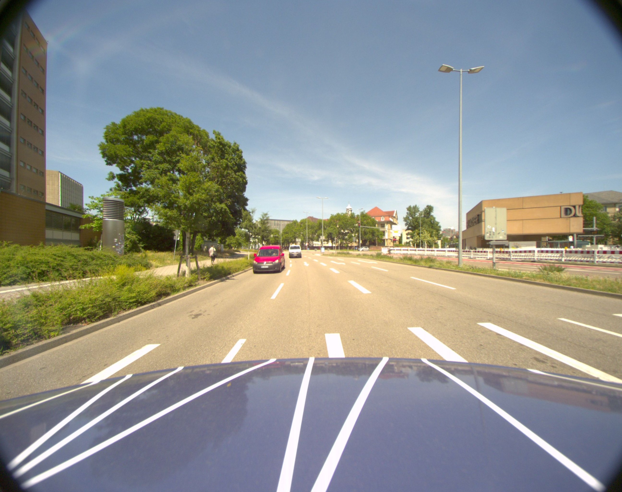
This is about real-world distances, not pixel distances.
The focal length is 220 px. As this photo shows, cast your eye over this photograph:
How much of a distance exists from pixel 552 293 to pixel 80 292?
1296cm

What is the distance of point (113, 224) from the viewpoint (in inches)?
490

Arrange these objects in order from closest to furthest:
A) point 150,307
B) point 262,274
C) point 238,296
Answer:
point 150,307
point 238,296
point 262,274

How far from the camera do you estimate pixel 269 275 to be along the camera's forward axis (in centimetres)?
1362

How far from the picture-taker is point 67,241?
20.5 m

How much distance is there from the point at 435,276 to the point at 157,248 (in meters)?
39.6

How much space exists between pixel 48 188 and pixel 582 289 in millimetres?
65091

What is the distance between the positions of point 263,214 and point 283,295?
2641 cm

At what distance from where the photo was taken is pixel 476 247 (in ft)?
106

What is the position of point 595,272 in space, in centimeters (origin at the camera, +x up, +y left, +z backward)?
(-134, -1577, -1214)

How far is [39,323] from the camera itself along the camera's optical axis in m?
3.73

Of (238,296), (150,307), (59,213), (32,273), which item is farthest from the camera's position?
(59,213)

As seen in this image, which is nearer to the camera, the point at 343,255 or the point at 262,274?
the point at 262,274

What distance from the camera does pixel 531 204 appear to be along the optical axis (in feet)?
88.9

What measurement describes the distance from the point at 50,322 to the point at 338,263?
1921 cm

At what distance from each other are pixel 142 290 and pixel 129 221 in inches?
550

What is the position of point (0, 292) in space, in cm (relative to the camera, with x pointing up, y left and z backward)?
(-156, 1092, -765)

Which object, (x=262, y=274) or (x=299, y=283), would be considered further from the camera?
(x=262, y=274)

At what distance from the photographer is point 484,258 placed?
81.7 feet

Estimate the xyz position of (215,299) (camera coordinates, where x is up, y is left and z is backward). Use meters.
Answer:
(-1.72, 3.22, -7.29)

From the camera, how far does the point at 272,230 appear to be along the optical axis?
109ft

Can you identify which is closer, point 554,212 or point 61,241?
point 61,241

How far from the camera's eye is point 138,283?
256 inches
